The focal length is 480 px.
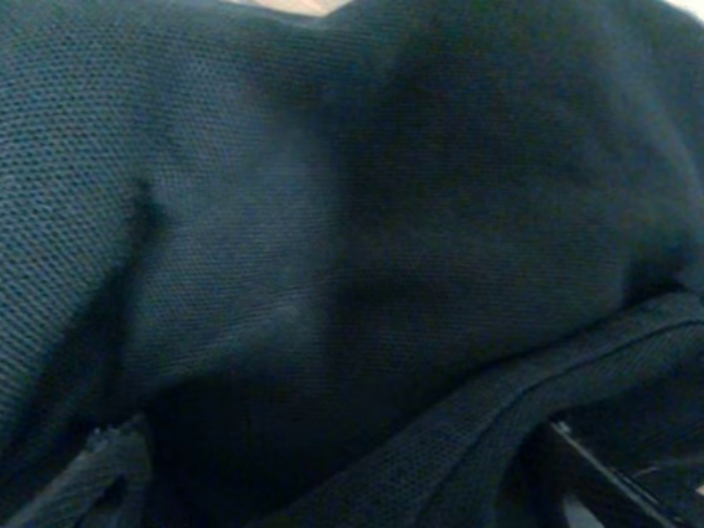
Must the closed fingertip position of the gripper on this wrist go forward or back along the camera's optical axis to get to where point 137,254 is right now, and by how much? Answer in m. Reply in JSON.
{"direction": "back", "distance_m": 0.018}

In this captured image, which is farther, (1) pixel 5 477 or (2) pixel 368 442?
(2) pixel 368 442

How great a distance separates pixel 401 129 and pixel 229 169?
0.120 ft

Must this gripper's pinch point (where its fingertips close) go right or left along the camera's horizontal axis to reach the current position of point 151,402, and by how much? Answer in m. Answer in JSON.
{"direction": "left", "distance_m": 0.032}

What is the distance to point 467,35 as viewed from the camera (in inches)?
3.98

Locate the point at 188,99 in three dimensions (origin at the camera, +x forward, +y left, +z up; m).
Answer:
(0.078, 0.027, 0.027)

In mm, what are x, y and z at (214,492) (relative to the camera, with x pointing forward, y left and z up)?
(92, 27, -45)

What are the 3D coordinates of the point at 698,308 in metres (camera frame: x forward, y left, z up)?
(0.108, -0.077, -0.010)

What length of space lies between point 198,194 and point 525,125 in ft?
0.233

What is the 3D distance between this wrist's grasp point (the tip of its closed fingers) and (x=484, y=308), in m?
0.039

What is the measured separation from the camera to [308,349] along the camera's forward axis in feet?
0.298

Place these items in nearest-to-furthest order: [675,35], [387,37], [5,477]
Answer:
[5,477] < [387,37] < [675,35]

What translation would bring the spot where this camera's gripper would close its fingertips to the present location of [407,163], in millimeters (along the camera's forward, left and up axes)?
(3, -15, 54)

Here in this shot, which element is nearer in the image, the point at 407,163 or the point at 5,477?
the point at 5,477

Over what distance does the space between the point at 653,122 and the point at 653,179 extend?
1.5cm

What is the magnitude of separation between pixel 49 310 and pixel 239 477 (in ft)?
0.157

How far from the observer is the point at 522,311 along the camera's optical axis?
0.323ft

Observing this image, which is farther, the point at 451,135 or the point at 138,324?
the point at 451,135

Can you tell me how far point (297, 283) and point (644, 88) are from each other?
0.099m

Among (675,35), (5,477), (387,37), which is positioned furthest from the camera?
(675,35)

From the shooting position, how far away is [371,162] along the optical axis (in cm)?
9.6

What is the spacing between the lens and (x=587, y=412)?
10.3cm

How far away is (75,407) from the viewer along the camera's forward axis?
0.076 metres

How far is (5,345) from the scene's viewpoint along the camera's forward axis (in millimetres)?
65

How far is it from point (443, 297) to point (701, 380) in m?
0.063

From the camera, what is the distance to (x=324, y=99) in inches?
3.52

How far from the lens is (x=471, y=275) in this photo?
97 mm
